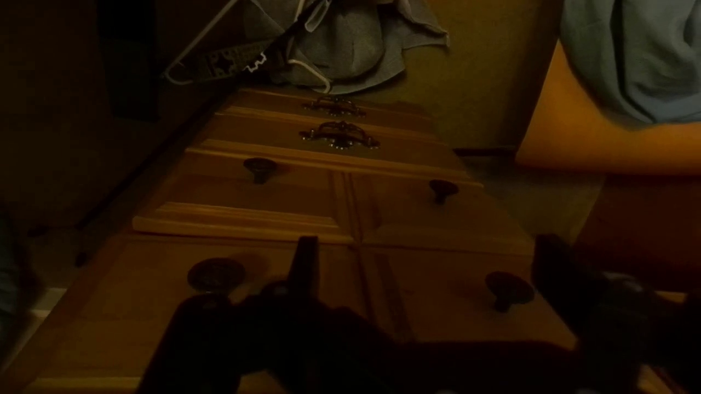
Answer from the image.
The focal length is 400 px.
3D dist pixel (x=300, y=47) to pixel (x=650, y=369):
637 mm.
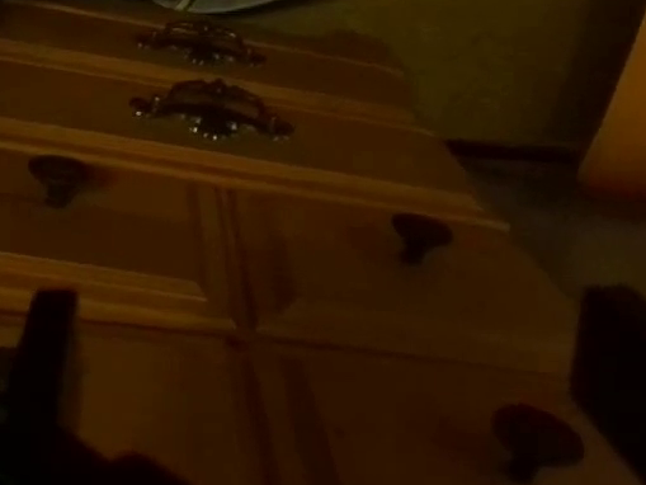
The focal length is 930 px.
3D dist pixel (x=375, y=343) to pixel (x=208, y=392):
92 mm.
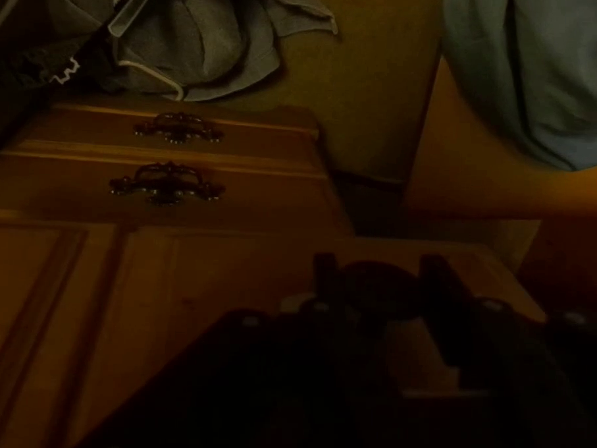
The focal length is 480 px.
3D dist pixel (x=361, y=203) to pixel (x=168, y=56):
421 mm.
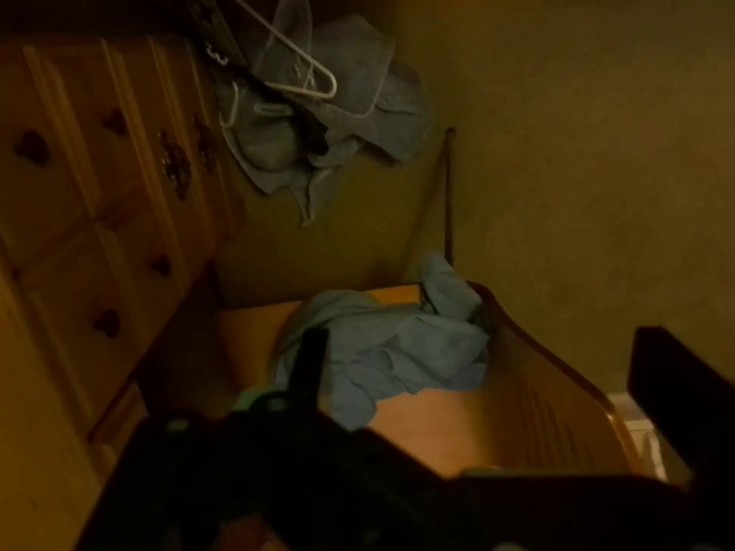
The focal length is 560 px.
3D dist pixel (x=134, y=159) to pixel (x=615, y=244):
965 mm.
